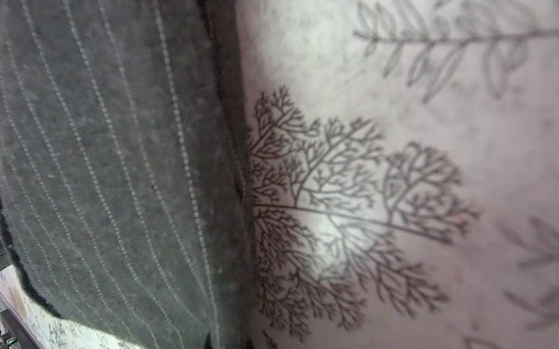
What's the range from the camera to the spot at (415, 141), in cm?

5.8cm

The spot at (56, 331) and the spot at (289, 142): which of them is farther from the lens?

the spot at (56, 331)

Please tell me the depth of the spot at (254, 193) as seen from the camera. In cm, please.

8.0cm

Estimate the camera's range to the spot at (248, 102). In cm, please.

7.3cm

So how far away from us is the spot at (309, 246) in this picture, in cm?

7.5cm

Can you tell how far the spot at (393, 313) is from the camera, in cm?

6.8cm

